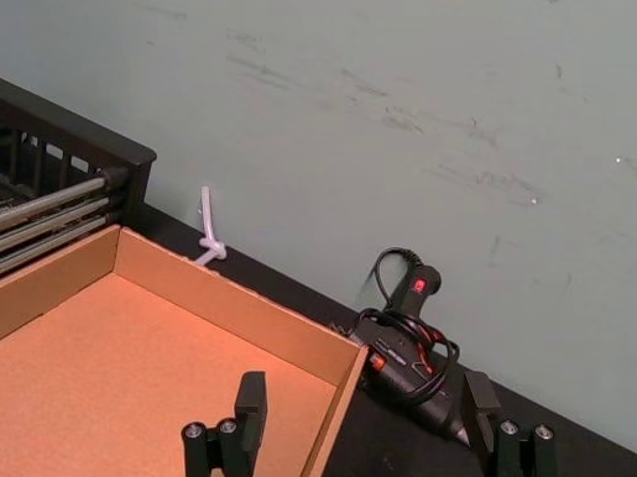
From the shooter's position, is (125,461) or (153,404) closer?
(125,461)

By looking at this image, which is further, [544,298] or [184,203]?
[184,203]

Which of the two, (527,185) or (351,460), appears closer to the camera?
(351,460)

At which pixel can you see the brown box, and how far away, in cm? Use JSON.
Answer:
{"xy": [98, 394], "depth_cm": 27.8}

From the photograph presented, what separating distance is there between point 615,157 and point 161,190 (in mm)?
389

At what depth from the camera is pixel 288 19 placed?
37.9 cm

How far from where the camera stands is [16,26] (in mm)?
476

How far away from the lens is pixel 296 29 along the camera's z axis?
0.380m

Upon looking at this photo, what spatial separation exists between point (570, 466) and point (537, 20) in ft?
1.053

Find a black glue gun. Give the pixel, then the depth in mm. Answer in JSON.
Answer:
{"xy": [414, 346], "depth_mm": 347}

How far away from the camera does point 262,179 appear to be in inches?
17.08

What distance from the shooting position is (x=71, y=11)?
448 mm

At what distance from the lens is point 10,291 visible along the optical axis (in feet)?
0.920

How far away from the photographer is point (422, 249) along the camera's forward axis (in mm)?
404

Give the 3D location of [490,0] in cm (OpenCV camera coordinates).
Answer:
(11.8, -16.4, 32.6)

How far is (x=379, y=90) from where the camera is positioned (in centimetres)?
37.3

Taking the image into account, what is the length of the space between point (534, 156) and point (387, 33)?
141 millimetres

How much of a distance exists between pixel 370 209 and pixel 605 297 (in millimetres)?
198

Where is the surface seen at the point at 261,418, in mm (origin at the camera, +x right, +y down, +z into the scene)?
(-19, 61, 167)
